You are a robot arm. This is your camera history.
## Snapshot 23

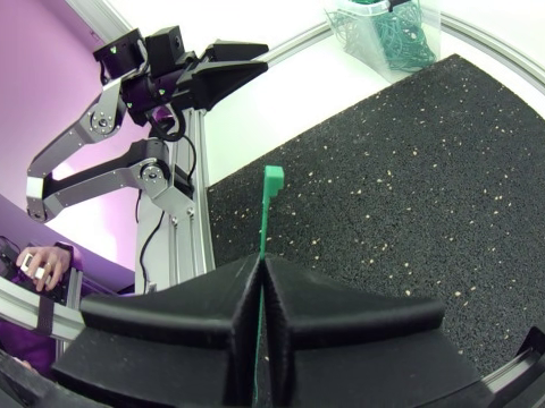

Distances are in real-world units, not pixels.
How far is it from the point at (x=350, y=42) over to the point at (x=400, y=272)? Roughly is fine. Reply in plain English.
Going straight from the point at (x=350, y=42) to the point at (x=400, y=272) covers 0.48 m.

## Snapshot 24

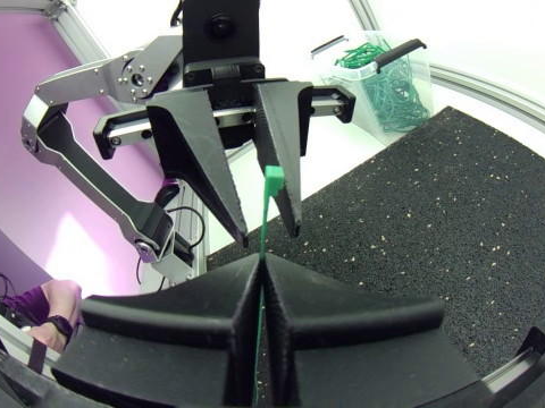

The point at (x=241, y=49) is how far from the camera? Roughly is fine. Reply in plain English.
In this image, the depth of the point at (x=241, y=49) is roughly 0.13 m.

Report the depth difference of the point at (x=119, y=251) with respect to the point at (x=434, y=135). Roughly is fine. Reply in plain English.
Subtracting the depth of the point at (x=434, y=135) from that of the point at (x=119, y=251) gives 1.25 m.

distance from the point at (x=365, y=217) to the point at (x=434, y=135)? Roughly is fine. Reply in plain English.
The point at (x=365, y=217) and the point at (x=434, y=135) are 0.21 m apart.

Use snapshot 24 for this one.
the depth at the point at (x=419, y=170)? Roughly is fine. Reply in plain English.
From the lens, the point at (x=419, y=170) is about 0.37 m away.

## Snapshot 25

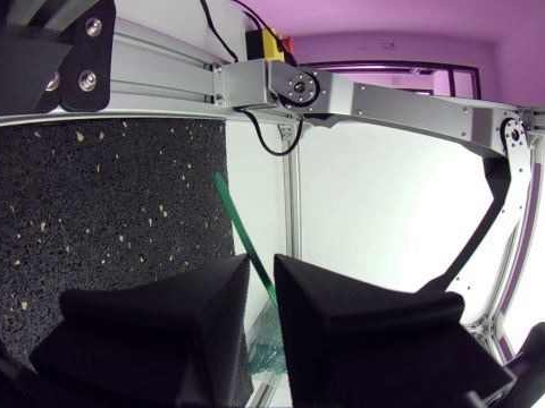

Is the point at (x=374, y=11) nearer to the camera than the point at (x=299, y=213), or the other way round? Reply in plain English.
Of the point at (x=299, y=213) and the point at (x=374, y=11), the camera is closer to the point at (x=299, y=213).

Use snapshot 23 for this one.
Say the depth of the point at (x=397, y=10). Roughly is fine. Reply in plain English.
The camera sees the point at (x=397, y=10) at a depth of 0.29 m.

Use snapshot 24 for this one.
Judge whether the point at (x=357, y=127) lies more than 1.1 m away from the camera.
No

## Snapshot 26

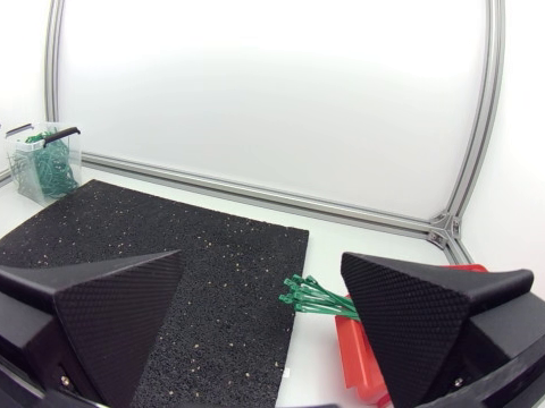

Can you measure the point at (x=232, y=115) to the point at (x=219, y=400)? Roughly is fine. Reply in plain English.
The distance of the point at (x=232, y=115) from the point at (x=219, y=400) is about 0.57 m.

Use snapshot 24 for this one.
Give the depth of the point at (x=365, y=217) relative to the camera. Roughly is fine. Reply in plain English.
The point at (x=365, y=217) has a depth from the camera of 0.37 m.

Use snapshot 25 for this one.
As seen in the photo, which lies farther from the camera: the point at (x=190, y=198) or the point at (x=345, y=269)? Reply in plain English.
Of the two, the point at (x=190, y=198) and the point at (x=345, y=269), the farther is the point at (x=345, y=269).

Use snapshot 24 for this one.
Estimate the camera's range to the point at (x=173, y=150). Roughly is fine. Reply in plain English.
The estimated depth of the point at (x=173, y=150) from the camera is 0.13 m.

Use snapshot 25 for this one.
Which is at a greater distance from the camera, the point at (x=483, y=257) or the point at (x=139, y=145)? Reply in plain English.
Between the point at (x=139, y=145) and the point at (x=483, y=257), the one that lies farther from the camera is the point at (x=483, y=257).

